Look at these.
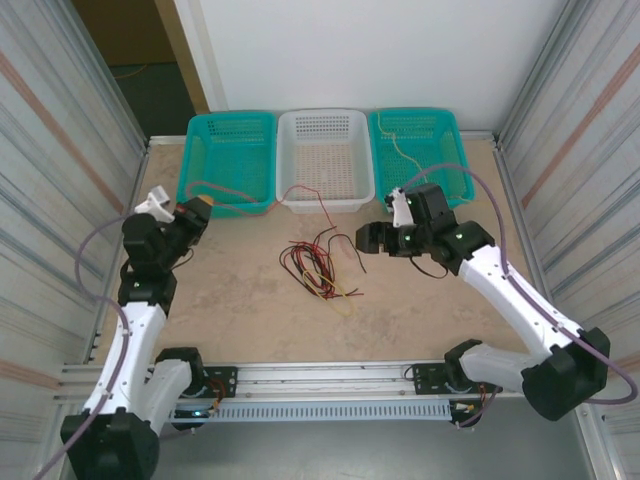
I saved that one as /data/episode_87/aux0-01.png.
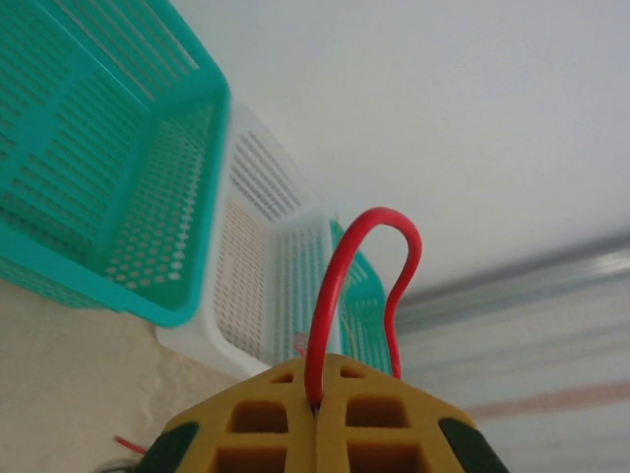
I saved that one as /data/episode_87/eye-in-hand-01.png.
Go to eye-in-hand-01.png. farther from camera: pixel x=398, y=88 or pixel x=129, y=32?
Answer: pixel x=398, y=88
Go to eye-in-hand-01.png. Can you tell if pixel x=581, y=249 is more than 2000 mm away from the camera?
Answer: no
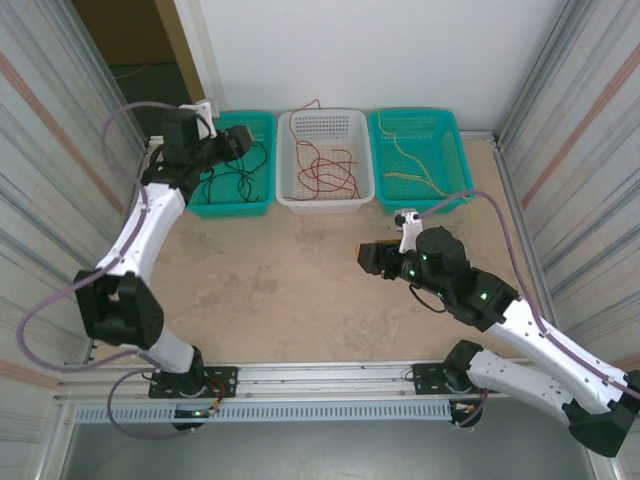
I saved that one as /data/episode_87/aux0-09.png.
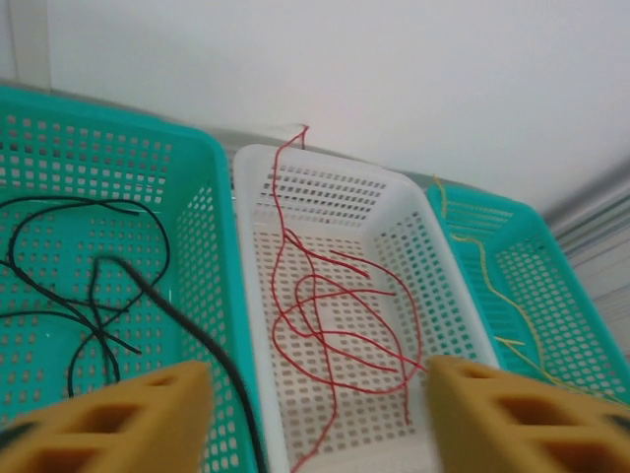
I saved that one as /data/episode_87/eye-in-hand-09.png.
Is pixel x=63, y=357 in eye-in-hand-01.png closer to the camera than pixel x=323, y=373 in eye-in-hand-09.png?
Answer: yes
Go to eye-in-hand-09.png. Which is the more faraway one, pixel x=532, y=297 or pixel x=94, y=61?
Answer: pixel x=532, y=297
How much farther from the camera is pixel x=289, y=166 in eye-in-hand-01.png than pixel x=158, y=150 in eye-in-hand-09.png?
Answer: 223 mm
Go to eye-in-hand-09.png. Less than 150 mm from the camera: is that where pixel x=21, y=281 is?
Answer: no
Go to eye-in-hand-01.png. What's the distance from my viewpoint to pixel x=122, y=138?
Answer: about 433 mm
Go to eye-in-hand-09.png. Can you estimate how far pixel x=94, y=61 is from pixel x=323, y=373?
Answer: about 405 mm
